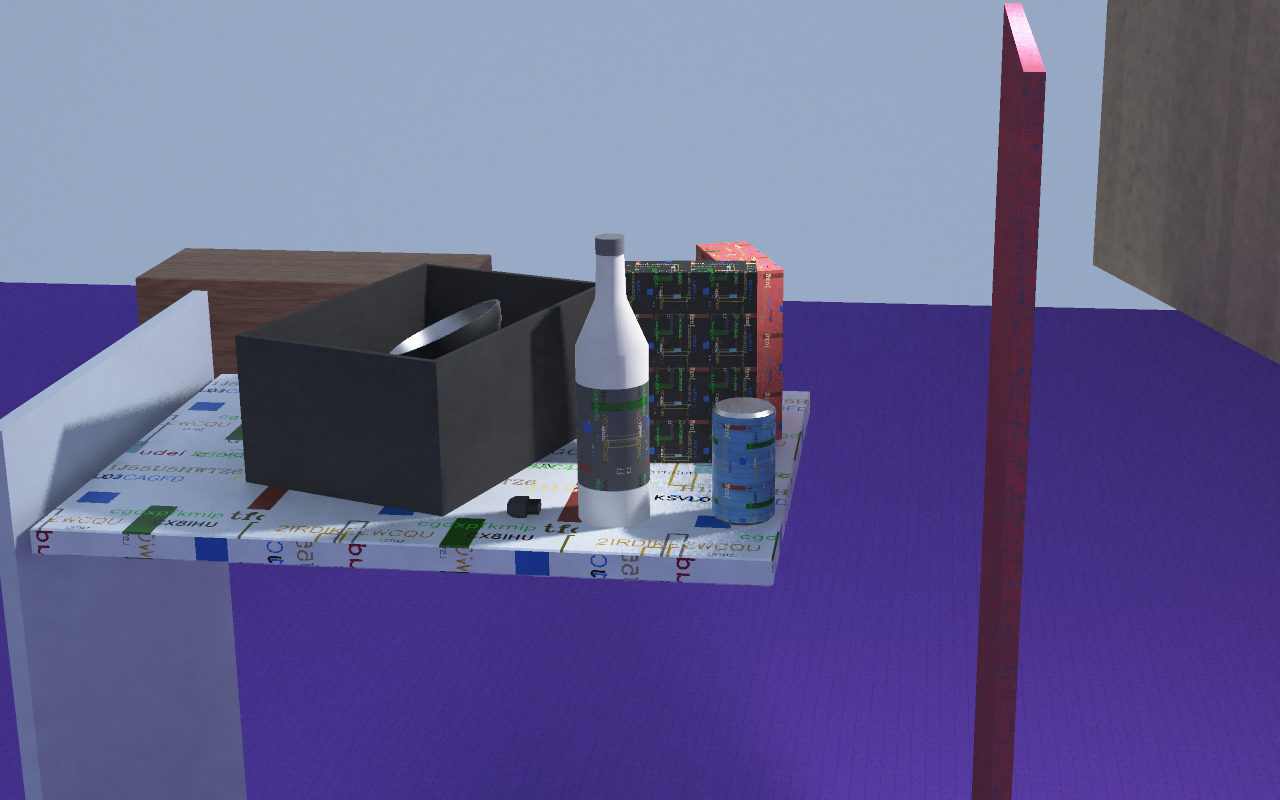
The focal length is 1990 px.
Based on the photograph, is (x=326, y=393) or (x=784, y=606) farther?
(x=784, y=606)

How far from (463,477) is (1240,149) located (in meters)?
4.610

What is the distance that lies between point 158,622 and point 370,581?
1.962 m

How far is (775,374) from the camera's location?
2.317m

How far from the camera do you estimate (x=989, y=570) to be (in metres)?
2.265

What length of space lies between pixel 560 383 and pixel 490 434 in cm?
15.8

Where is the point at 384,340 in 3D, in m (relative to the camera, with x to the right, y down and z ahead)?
(-0.311, -0.072, 2.419)

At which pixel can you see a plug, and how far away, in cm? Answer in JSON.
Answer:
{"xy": [523, 506], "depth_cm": 209.4}

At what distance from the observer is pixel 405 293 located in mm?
2448

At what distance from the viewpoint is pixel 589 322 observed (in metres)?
2.030

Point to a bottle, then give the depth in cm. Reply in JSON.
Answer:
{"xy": [612, 400], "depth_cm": 202.8}

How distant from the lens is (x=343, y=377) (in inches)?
83.38

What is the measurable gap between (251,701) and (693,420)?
1.893 m

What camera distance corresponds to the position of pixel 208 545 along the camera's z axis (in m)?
2.064

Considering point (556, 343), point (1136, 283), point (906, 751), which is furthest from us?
point (1136, 283)

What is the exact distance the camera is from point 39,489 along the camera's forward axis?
214.1 cm

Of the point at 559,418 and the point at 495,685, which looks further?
the point at 495,685

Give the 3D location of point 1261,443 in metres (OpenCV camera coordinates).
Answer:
(1.659, 0.116, 5.303)

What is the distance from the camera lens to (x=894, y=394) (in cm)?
577.3
